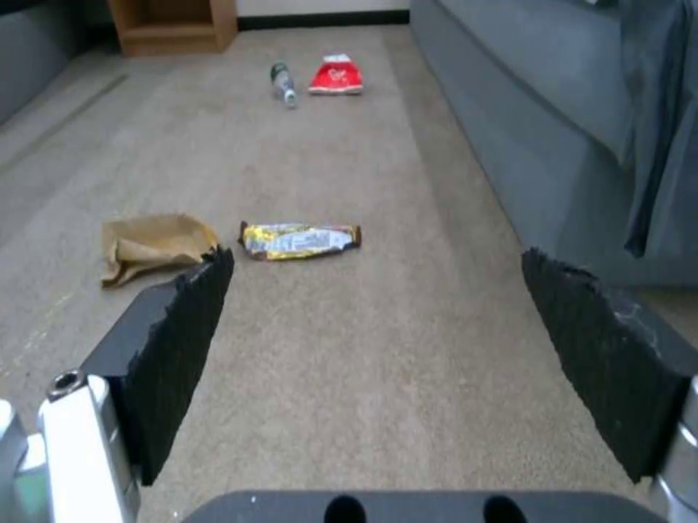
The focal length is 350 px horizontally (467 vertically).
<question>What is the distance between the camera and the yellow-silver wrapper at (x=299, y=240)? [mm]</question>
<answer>579</answer>
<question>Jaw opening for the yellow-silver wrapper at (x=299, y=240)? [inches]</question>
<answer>2.5</answer>
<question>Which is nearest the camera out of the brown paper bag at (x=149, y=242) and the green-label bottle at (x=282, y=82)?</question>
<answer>brown paper bag</answer>
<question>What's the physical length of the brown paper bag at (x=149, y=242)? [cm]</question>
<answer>16.1</answer>
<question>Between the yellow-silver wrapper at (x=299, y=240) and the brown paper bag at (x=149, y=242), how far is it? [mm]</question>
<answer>227</answer>
